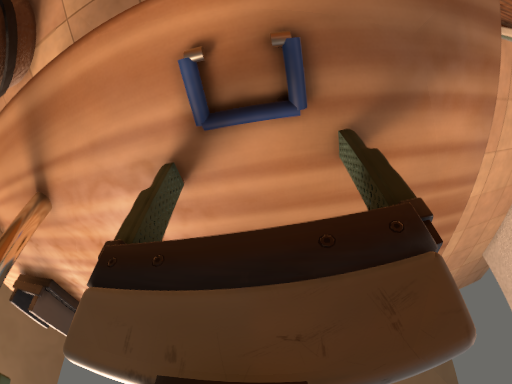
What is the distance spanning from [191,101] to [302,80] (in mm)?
61

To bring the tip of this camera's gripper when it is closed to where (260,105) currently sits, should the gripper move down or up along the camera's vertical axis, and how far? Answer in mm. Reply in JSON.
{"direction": "up", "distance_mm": 26}

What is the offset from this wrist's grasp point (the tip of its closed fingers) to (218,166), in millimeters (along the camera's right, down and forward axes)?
(-25, 5, 4)

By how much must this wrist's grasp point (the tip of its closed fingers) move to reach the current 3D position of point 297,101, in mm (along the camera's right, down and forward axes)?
(23, -26, -33)

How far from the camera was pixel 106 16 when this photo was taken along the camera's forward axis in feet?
2.050

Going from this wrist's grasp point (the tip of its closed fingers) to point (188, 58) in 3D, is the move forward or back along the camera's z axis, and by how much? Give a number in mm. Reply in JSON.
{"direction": "back", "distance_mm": 47}

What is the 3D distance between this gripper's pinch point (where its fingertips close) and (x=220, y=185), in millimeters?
34

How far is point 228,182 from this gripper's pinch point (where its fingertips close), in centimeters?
2.8

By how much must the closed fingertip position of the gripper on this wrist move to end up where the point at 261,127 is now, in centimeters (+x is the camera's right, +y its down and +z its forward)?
(0.4, -1.7, -1.3)

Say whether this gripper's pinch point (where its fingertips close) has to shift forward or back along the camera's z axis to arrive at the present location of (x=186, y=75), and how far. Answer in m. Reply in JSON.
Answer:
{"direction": "back", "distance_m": 0.042}

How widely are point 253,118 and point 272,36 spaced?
46 millimetres

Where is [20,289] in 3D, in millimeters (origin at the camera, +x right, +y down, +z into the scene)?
(-492, 204, 274)

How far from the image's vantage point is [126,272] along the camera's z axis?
64mm

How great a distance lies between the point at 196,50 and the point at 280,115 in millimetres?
58

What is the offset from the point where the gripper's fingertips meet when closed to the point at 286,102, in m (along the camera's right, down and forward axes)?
(0.017, -0.027, -0.030)

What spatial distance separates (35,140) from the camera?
13.5cm

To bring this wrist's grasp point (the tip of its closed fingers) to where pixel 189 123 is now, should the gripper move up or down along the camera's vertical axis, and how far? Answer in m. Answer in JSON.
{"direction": "up", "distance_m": 0.020}

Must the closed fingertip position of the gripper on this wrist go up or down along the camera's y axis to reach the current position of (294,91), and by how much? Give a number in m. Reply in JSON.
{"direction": "up", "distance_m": 0.031}

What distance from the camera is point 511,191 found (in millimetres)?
1156

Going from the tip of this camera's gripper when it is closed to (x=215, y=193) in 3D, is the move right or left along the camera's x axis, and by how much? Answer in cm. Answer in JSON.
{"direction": "left", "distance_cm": 3.0}
